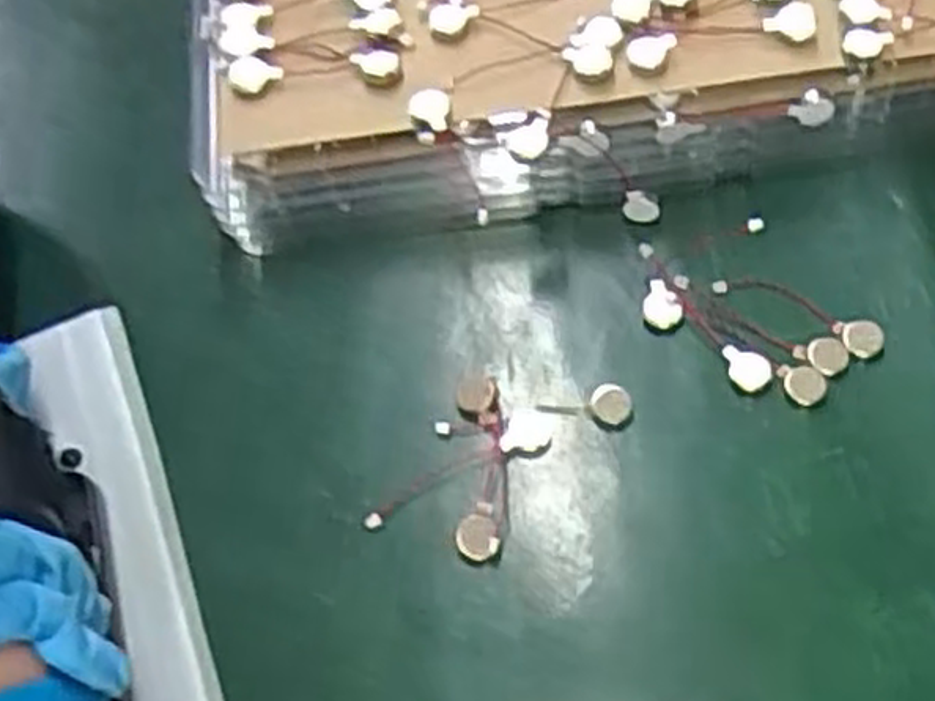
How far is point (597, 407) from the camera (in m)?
0.271
